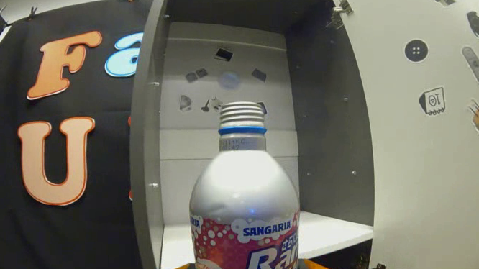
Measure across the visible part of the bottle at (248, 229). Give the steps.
Real size ≈ 5.2 cm
Edges: (191, 229), (298, 229)
Apparent size = 298 - 191 = 107 px
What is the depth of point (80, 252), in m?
0.546
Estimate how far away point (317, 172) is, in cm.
52.0
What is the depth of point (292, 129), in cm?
60.8
